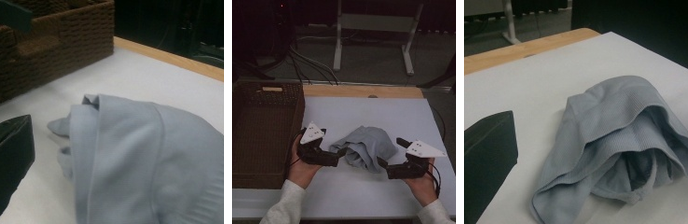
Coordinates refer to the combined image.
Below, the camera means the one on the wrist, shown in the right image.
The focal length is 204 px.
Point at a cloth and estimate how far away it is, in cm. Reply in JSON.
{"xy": [619, 140], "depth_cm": 18.1}
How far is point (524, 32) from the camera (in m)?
1.946
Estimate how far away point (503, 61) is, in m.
0.433
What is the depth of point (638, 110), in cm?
18.2
